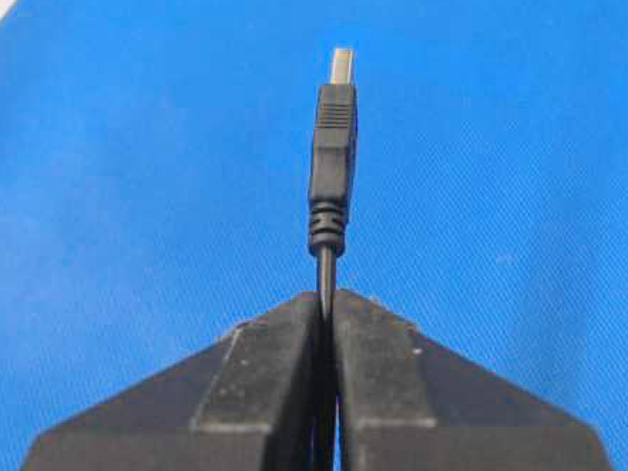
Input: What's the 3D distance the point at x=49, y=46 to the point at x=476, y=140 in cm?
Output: 14.9
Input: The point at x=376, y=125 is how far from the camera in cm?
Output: 29.4
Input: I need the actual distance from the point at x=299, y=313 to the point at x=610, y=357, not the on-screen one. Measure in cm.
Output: 13.8
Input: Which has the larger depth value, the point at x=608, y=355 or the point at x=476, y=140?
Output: point at x=476, y=140
